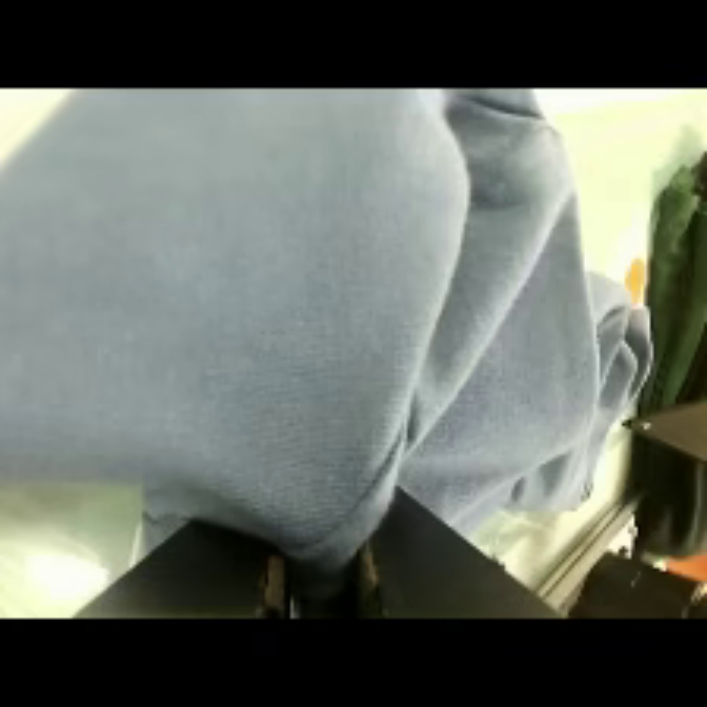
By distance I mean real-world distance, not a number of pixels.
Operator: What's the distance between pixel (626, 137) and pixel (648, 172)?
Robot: Approximately 5.0 cm
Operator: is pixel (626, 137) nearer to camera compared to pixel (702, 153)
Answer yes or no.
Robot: Yes
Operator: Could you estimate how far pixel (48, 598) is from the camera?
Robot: Approximately 23.1 cm
